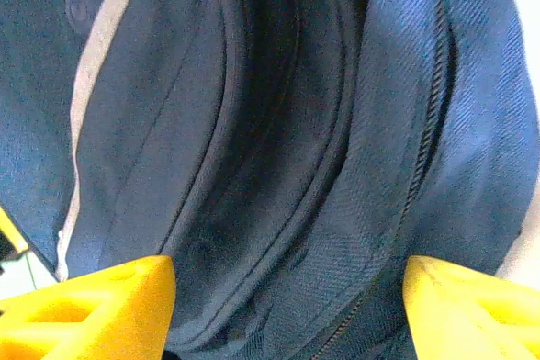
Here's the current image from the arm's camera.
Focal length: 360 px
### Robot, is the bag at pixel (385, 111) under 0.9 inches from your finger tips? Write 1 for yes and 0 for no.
0

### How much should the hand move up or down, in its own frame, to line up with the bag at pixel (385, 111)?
up by 1.7 inches

